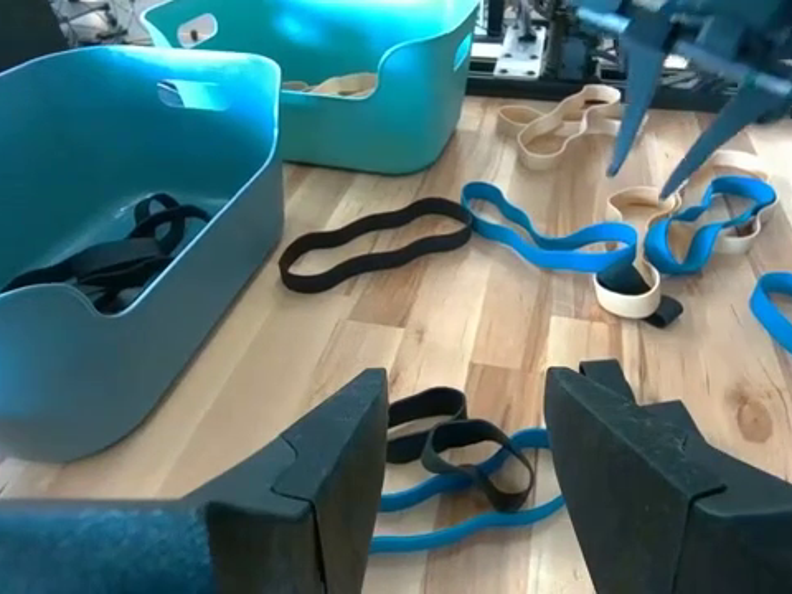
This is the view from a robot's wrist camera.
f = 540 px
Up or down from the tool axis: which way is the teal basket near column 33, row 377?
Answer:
Go down.
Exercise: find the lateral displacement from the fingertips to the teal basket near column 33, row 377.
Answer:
That's 16.8 centimeters to the left.
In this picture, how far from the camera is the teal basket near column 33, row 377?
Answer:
Close to 21.4 centimeters.
